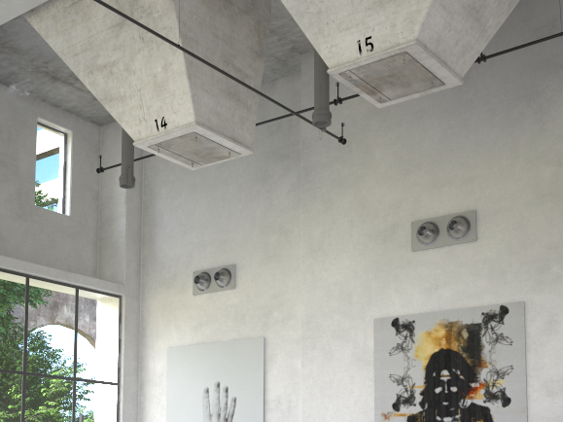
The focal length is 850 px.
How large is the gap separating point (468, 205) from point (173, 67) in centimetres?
471

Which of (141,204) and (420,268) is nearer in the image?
(420,268)

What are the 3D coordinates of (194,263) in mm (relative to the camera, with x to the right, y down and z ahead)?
(-1651, 999, 16403)

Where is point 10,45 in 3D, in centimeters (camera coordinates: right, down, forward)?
(-456, -273, 1498)

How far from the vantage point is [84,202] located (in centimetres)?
1740

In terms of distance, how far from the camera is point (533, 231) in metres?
12.2

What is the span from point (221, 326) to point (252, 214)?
2.11 meters

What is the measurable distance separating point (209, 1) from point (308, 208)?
13.3 feet

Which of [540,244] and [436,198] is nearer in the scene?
[540,244]

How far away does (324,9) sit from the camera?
399 inches

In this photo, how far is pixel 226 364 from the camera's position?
50.3 feet

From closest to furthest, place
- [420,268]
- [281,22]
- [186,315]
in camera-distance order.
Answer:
[420,268] < [281,22] < [186,315]

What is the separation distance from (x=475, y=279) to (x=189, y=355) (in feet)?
19.4

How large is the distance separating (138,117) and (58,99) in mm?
5926

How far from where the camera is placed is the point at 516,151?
41.6 feet

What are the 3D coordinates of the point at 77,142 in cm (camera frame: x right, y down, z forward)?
(-410, -135, 1759)

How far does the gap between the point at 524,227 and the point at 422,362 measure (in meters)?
2.38

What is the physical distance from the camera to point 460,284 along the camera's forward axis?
41.4 feet

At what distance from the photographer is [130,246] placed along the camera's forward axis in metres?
17.1

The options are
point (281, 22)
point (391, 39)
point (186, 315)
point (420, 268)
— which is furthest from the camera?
point (186, 315)

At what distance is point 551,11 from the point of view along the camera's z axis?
12933 millimetres

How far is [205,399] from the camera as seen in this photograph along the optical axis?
50.6ft
